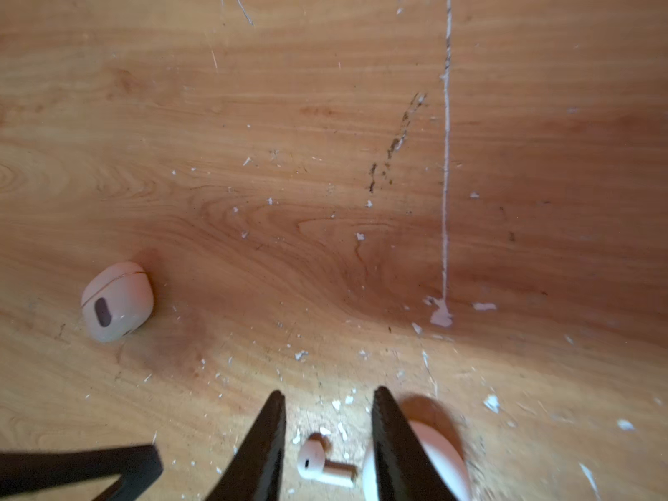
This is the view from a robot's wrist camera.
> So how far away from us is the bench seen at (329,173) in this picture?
171mm or so.
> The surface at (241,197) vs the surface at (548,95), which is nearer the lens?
The surface at (548,95), by the look of it.
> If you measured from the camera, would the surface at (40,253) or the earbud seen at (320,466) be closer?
I'd say the earbud seen at (320,466).
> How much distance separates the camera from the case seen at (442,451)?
I'd estimate 132mm.
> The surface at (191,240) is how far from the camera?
About 201mm from the camera.
